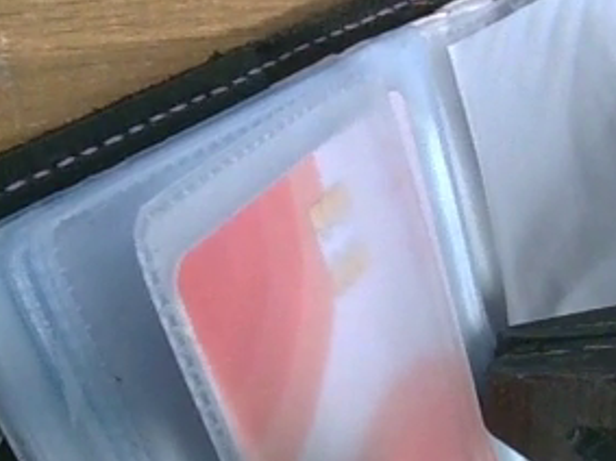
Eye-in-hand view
Between the spot at pixel (170, 42) and the spot at pixel (549, 420), the object deeper in the scene is the spot at pixel (549, 420).
The spot at pixel (25, 140) appears at a camera distance of 3.7 in.
distance from the spot at pixel (25, 140) to the spot at pixel (170, 42) is roughly 0.8 in
The spot at pixel (416, 442) sits 4.3 in from the camera.
In terms of distance to the camera, between the spot at pixel (488, 248) and the spot at pixel (229, 227) the larger belongs to the spot at pixel (488, 248).
The vector from the spot at pixel (488, 248) to the spot at pixel (229, 227) has a length of 2.2 in.
